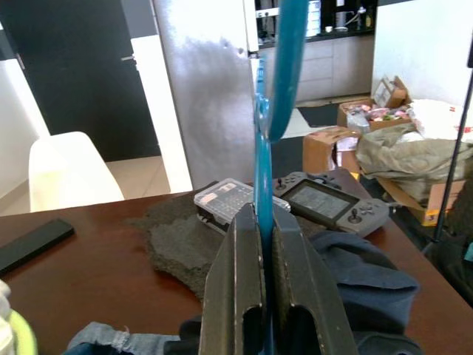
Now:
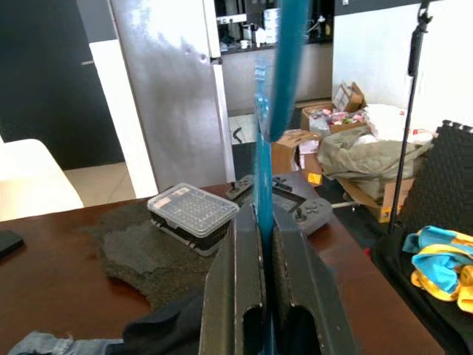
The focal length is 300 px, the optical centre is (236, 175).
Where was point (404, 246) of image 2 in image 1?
[467, 255]
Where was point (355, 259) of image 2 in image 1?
[418, 267]
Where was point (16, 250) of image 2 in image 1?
[67, 238]
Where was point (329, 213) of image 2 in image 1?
[385, 215]
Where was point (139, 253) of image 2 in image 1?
[186, 248]
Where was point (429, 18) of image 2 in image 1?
out of view
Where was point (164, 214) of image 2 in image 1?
[212, 210]
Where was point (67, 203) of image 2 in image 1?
[109, 195]
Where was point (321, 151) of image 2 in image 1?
[361, 148]
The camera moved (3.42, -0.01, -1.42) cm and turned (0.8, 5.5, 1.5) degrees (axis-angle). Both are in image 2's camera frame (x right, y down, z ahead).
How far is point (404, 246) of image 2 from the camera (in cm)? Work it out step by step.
In image 1: (467, 255)
Lens distortion: small
Corrected for the turn = (467, 255) rotated by (-0.8, -5.5, -1.5) degrees = (427, 249)
Shift in x = 427 - 404 = 23 px
Pixels from centre = 427 - 236 = 191 px
Depth = (focal length · move right - pixels from centre · move ahead) / shift = (300 · 3.42 - 191 · (-1.42)) / 23 = (1026 - (-271.22)) / 23 = 1297.22 / 23 = 56.4 cm
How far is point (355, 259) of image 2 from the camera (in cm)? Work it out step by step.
In image 1: (418, 267)
Lens distortion: small
Corrected for the turn = (418, 267) rotated by (-0.8, -5.5, -1.5) degrees = (384, 263)
Shift in x = 384 - 355 = 29 px
Pixels from centre = 384 - 236 = 148 px
Depth = (focal length · move right - pixels from centre · move ahead) / shift = (300 · 3.42 - 148 · (-1.42)) / 29 = (1026 - (-210.16)) / 29 = 1236.16 / 29 = 42.6 cm
